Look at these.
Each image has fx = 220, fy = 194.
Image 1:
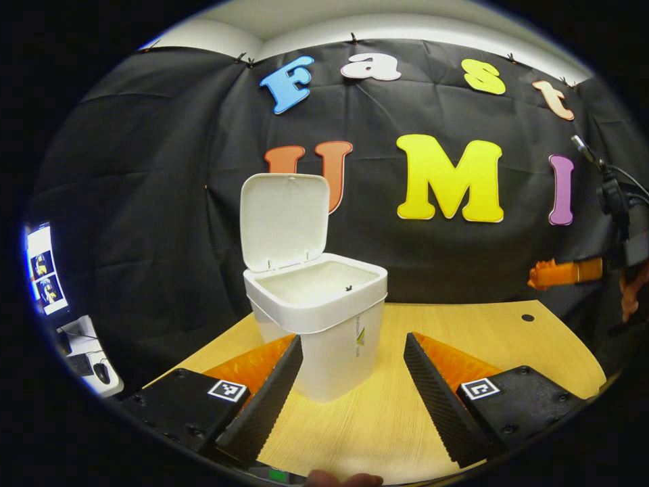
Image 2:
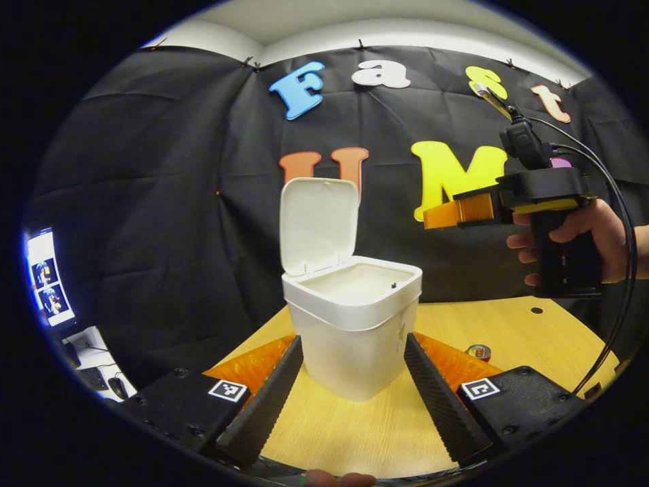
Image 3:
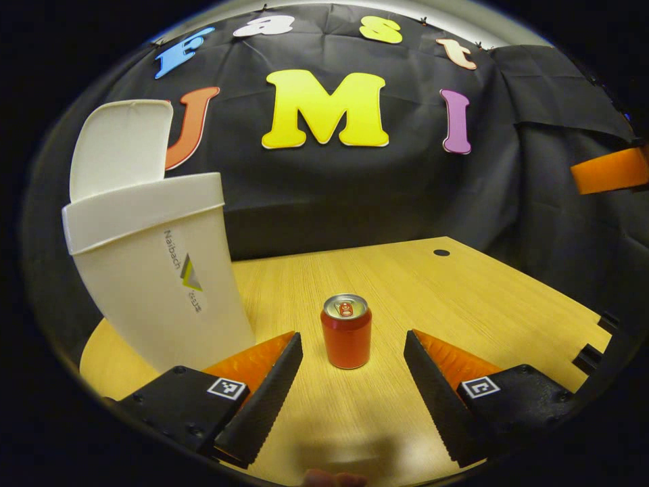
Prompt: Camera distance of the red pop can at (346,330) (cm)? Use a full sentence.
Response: The red pop can at (346,330) lies at roughly 22.2 centimetres from the camera.

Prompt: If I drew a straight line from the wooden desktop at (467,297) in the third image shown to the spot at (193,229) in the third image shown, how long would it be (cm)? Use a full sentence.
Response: As the crow flies, the wooden desktop at (467,297) in the third image shown to the spot at (193,229) in the third image shown is 49.6 centimetres.

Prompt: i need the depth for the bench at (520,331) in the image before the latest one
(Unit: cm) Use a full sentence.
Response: The bench at (520,331) in the image before the latest one has a depth from the camera of 40.1 centimetres.

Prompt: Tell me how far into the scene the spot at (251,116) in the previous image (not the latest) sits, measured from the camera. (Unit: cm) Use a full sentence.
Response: In camera coordinates, the spot at (251,116) in the previous image (not the latest) has a depth of 75.5 centimetres.

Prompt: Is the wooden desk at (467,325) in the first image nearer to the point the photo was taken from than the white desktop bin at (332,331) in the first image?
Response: No

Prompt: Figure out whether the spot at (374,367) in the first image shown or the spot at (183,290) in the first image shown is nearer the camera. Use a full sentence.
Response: Checking the spot at (183,290) in the first image shown against the spot at (374,367) in the first image shown, the one with less depth is the spot at (374,367) in the first image shown.

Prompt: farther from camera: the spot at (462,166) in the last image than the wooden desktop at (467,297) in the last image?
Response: Yes

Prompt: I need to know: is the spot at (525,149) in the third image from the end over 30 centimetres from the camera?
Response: Yes

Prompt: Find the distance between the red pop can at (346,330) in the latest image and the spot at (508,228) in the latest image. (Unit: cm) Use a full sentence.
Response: The red pop can at (346,330) in the latest image and the spot at (508,228) in the latest image are 89.1 centimetres apart.

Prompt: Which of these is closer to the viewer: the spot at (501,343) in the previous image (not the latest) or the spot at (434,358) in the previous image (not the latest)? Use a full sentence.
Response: Between the spot at (501,343) in the previous image (not the latest) and the spot at (434,358) in the previous image (not the latest), the one that comes first in depth is the spot at (434,358) in the previous image (not the latest).

